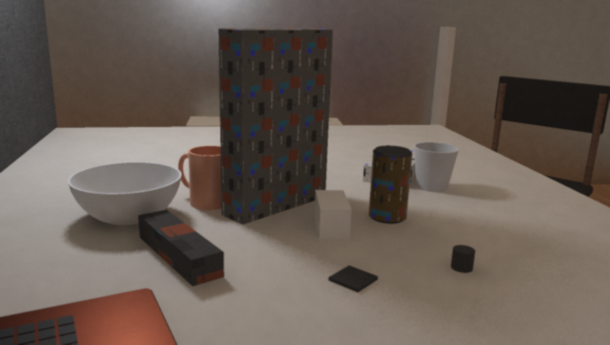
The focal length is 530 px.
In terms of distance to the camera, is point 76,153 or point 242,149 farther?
point 76,153

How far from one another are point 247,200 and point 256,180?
0.035 metres

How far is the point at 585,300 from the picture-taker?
26.46 inches

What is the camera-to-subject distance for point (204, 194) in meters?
0.926

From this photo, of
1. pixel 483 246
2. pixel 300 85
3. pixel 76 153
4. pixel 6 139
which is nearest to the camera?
pixel 483 246

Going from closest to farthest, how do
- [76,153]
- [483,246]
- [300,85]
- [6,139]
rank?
[483,246] → [300,85] → [6,139] → [76,153]

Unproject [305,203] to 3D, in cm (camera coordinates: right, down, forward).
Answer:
(0.1, 5.6, 97.7)

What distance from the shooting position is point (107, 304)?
0.607 m

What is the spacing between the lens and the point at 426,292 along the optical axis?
67.8 centimetres

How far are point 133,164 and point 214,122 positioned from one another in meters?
2.007

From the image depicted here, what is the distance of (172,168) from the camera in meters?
0.931

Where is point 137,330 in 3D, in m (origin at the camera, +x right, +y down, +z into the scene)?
(-0.175, 0.166, 0.559)

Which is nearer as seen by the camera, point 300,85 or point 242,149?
point 242,149

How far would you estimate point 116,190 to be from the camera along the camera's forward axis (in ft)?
3.085

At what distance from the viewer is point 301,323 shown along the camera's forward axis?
1.975 feet

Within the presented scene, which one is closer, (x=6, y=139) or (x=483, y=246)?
(x=483, y=246)

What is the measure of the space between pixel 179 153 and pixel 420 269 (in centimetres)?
74.6

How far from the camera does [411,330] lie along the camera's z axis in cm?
59.6

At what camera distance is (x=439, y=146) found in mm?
1110

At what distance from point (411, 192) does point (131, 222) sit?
534 mm

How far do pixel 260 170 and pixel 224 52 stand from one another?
7.75 inches

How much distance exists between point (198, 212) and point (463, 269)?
17.69 inches

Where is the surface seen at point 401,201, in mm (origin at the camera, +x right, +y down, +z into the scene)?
(160, 49, 887)
